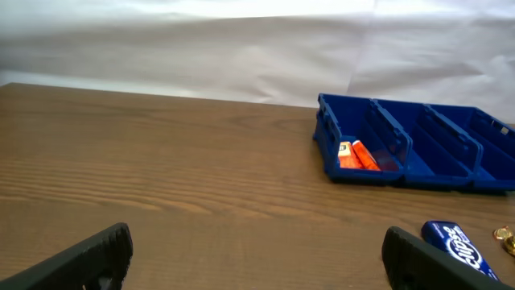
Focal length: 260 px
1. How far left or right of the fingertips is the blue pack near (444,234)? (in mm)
right by 206
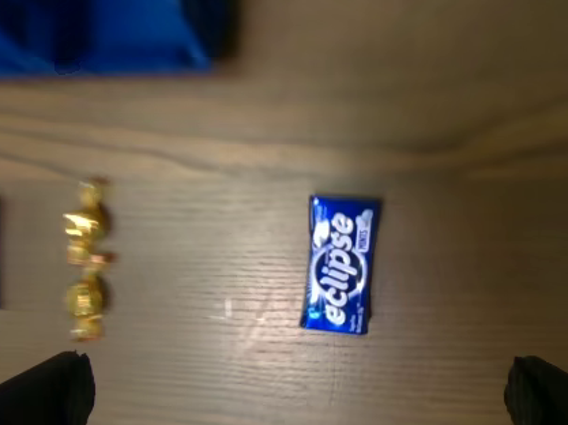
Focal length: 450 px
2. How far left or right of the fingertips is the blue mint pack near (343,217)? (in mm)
right by 19
